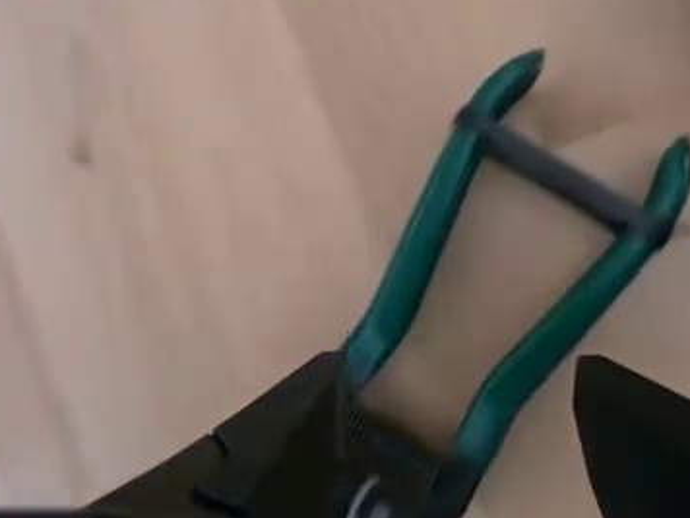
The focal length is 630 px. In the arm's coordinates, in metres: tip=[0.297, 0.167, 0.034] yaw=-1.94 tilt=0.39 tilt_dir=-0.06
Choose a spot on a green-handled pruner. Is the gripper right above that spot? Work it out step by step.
Green-handled pruner: at (563, 326)
Where the gripper would land: (474, 357)
Offset right in the image ≈ 0.021 m
Offset up in the image ≈ 0.008 m
Image right, in the arm's axes = (cos(yaw), sin(yaw)) = (cos(-1.94), sin(-1.94)) = (-0.361, -0.933)
Image up, in the arm's axes = (-sin(yaw), cos(yaw)) = (0.933, -0.361)
Move = offset right · image right + offset up · image up = 0.021 · (-0.361, -0.933) + 0.008 · (0.933, -0.361) = (0.000, -0.022) m
Target = tip + move = (0.297, 0.167) + (0.000, -0.022) = (0.297, 0.145) m
Length of the move = √(0.000² + (-0.022)²) = 0.022 m
Lined up (within 0.02 m)? 0.022 ≥ 0.02, so no
